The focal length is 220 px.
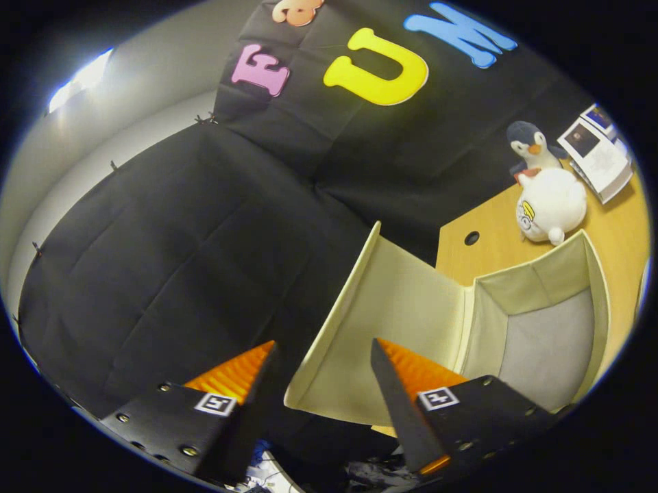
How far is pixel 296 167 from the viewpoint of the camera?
37.96 inches

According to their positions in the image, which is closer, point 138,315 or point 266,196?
point 138,315

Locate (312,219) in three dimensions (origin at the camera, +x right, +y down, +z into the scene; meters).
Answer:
(-0.067, -0.124, 0.890)

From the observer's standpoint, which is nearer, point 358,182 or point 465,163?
point 465,163

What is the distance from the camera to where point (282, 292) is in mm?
744

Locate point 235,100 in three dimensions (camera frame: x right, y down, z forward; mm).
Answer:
(-423, -785, 758)

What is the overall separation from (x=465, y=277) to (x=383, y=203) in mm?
506

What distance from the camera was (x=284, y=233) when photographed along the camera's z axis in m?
0.824

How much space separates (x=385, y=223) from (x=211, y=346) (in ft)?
2.945

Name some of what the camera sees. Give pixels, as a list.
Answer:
- penguin (528, 147)
- white plush (553, 205)

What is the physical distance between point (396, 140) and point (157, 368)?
120.2 cm

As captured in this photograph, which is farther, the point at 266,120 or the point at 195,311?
the point at 266,120

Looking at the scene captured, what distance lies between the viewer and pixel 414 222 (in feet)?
3.007

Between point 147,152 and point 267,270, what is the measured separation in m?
0.864

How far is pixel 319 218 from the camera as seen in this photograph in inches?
35.61

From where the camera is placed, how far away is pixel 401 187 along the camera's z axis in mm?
819

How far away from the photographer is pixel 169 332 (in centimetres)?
53.4

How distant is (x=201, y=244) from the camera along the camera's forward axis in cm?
68.5
